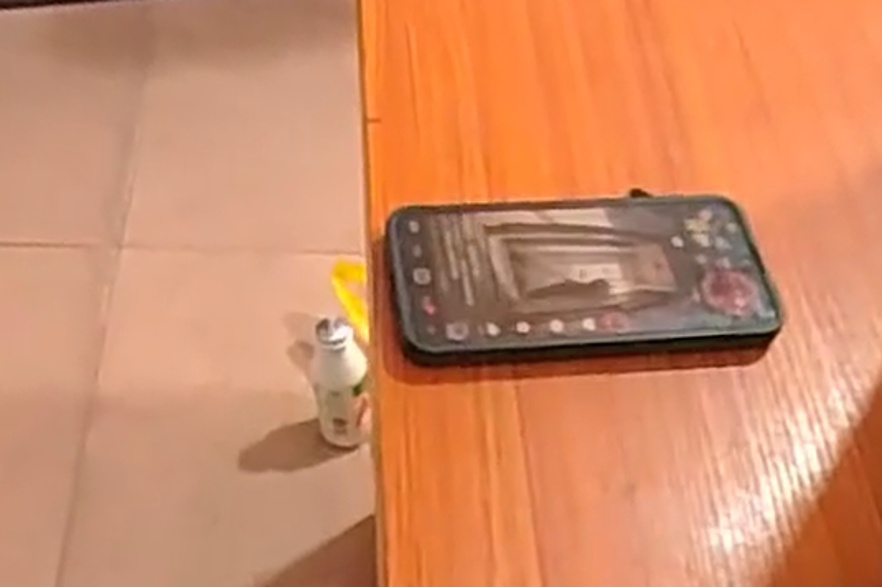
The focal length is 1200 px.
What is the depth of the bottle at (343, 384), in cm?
113.5
